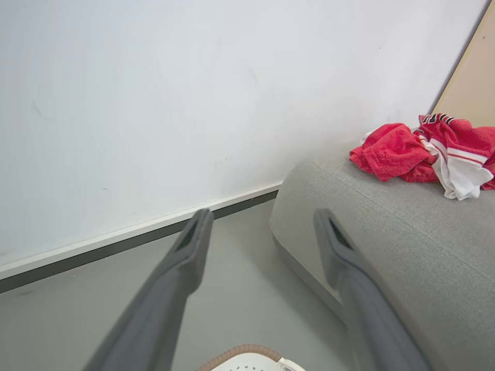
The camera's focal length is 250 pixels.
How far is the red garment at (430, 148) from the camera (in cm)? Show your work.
Real span: about 12.7 cm
Edge pixels: (428, 181), (434, 114)
Span in pixels = sqrt((434 - 428)^2 + (181 - 114)^2) = 67 px
Distance from the camera = focal length * real span / span in pixels = 250 * 12.7 / 67 = 47.4 cm
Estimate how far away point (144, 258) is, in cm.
62.5
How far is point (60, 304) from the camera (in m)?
0.496
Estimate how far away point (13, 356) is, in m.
0.408
